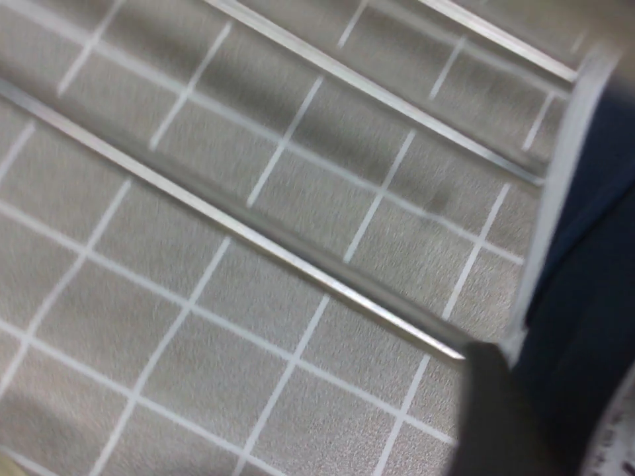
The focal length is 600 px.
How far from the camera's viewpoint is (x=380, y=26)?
0.907ft

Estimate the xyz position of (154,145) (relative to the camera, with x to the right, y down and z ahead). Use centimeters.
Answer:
(-7.0, -4.0, 26.2)

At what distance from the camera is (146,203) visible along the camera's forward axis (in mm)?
257

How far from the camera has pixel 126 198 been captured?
257mm

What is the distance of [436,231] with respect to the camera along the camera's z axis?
0.834ft

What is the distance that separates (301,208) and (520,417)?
0.177 m

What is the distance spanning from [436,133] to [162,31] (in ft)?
0.432

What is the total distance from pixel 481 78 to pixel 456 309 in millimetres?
108

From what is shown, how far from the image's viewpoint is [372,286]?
248 millimetres

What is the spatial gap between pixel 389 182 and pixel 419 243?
3.0 cm

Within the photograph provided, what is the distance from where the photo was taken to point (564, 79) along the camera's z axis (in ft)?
0.906

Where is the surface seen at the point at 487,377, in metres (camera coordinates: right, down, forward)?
(0.028, 0.023, 0.099)

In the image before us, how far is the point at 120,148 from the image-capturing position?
262mm

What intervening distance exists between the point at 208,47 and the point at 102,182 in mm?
77

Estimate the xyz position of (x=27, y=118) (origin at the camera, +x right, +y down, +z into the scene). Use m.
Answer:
(-0.125, -0.052, 0.265)

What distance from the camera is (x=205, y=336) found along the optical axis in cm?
24.4

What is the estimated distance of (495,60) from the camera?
277 millimetres

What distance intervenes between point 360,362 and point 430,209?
0.072m
